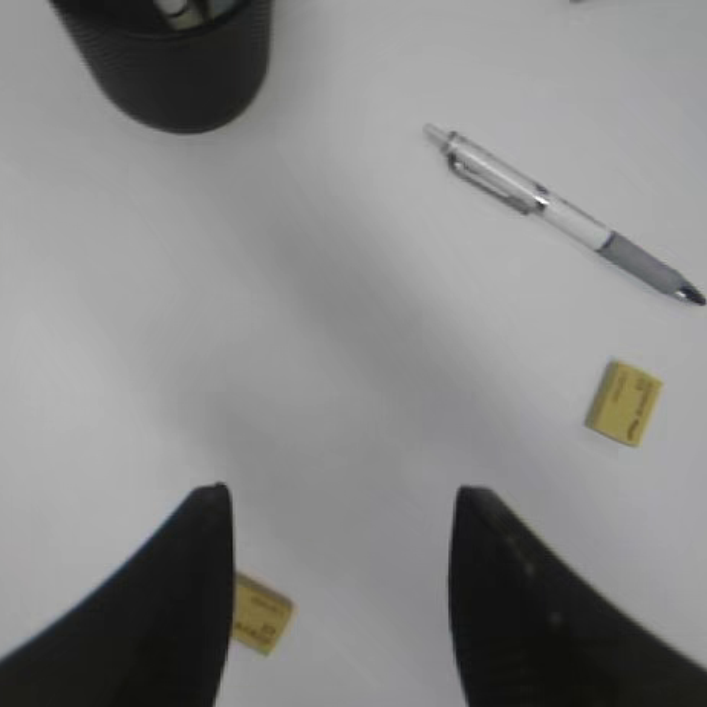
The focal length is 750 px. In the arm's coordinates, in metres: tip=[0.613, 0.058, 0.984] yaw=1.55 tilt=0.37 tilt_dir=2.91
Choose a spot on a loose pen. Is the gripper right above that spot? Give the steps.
Loose pen: pixel (568, 222)
Going straight down, the gripper lands at: (295, 419)
Offset right in the image: about 0.121 m
Offset up in the image: about 0.088 m
Image right, in the arm's axes = (cos(yaw), sin(yaw)) = (cos(1.55), sin(1.55)) = (0.021, 1.000)
Image up, in the arm's axes = (-sin(yaw), cos(yaw)) = (-1.000, 0.021)
Move = offset right * image right + offset up * image up = 0.121 * (0.021, 1.000) + 0.088 * (-1.000, 0.021) = (-0.085, 0.123) m
Target = tip + move = (0.613, 0.058) + (-0.085, 0.123) = (0.528, 0.181) m
Length of the move = sqrt((-0.085)^2 + 0.123^2) = 0.150 m
Lined up (within 0.02 m)? 0.150 >= 0.02, so no
